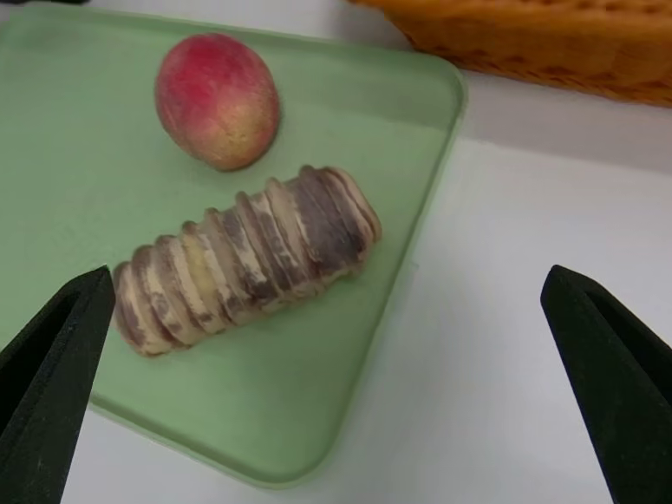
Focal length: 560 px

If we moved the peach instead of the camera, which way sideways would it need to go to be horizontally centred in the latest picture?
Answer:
right
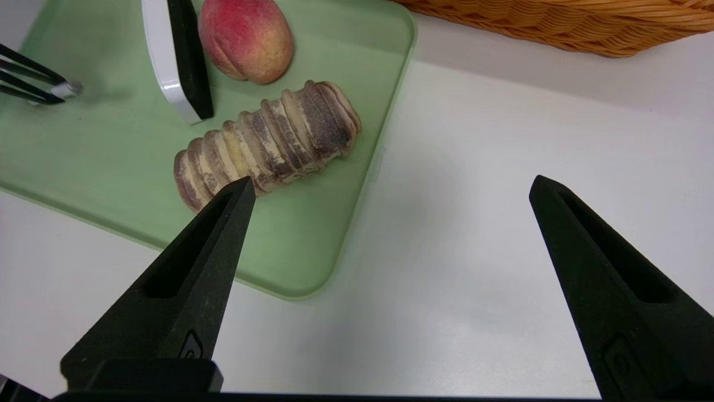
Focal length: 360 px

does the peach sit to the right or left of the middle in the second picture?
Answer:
left
